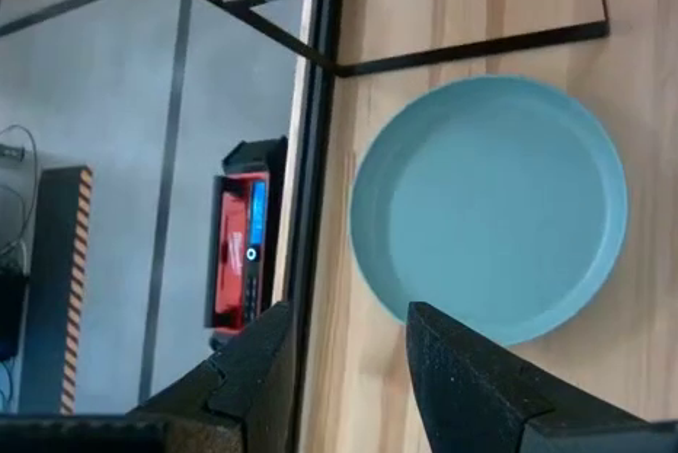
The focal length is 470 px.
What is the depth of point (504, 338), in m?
0.311
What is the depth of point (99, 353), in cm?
209.3
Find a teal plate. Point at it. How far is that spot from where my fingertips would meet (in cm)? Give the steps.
Where the fingertips would meet: at (358, 324), depth ≈ 11.0 cm
Teal plate: at (491, 201), depth ≈ 33.1 cm
Forward = object depth − fingertip depth = 33.1 − 11.0 = 22.1 cm
Right of the fingertips ≈ 11.4 cm
Down from the fingertips ≈ -4.7 cm
Total distance = √(forward² + right² + down²) = √(22.1² + 11.4² + (-4.7)²) = 25.3 cm
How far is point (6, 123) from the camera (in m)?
2.809
